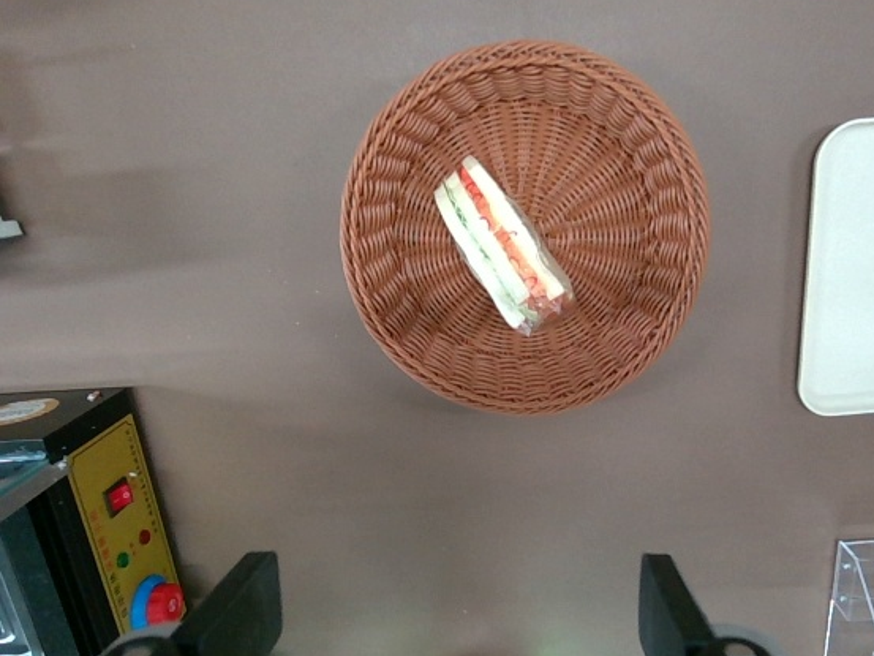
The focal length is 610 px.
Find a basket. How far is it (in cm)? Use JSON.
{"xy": [634, 154], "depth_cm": 50.1}
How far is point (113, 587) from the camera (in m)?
0.539
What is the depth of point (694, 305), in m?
0.559
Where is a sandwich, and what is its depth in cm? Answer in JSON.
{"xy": [498, 245], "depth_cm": 45.1}
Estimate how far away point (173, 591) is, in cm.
60.8
